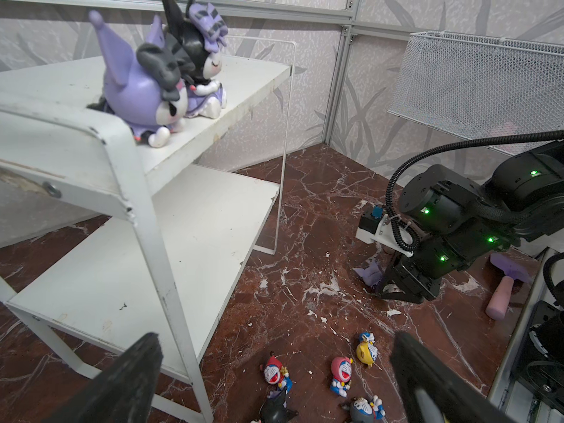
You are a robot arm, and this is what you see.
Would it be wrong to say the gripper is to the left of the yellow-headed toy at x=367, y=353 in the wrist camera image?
no
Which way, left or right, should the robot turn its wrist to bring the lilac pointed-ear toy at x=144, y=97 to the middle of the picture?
left
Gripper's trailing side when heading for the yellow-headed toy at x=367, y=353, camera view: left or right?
left
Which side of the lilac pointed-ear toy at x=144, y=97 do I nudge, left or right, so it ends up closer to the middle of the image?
left
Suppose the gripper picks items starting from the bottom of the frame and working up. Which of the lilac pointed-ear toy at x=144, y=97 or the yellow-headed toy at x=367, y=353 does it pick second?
the lilac pointed-ear toy
